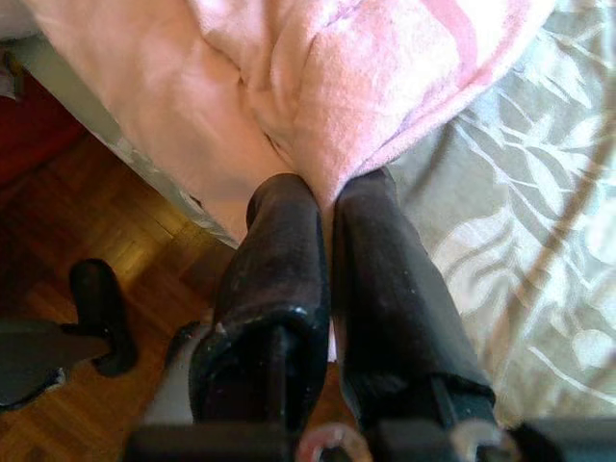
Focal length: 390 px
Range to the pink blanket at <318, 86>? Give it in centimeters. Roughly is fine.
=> roughly 8 centimeters
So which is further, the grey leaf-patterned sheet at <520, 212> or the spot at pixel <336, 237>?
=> the grey leaf-patterned sheet at <520, 212>
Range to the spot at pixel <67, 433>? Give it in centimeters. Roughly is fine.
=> roughly 67 centimeters
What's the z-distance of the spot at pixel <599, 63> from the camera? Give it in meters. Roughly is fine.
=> roughly 0.25 meters
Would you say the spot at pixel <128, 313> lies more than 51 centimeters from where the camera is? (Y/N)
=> Y
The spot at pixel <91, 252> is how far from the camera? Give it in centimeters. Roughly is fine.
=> roughly 68 centimeters
